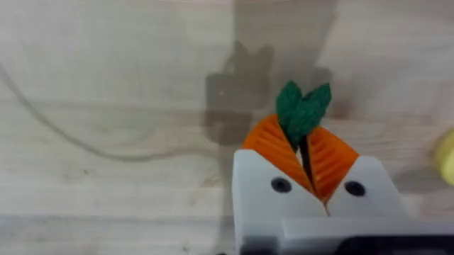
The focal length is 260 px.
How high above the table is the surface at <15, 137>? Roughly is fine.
0 cm
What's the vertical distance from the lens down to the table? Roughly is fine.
21 cm
